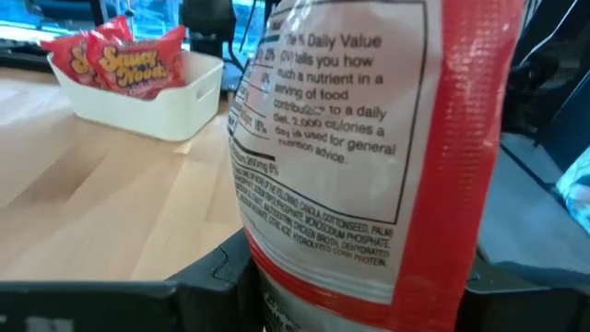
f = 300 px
> How far past the fingertips, in the pointing direction, is the white tray at (167, 118)? Use cm.
The white tray at (167, 118) is 29.4 centimeters ahead.
> Looking down the gripper's axis, how far ahead of the tips is the red-orange packet at (138, 65)? Use cm.
Roughly 32.3 centimeters ahead of the tips.
> To get my fingers lined up with the white tray at (167, 118), which way and how far do I move sideways? Use cm.
18.3 centimeters to the left, more or less.
> how much do we shift the wrist sideways to center the fingers on the red-orange packet at (138, 65)
Use cm.
Something like 22.4 centimeters to the left.
> In camera terms, does the TCP go up or down to point at the red-orange packet at (138, 65)?
The gripper should go up.
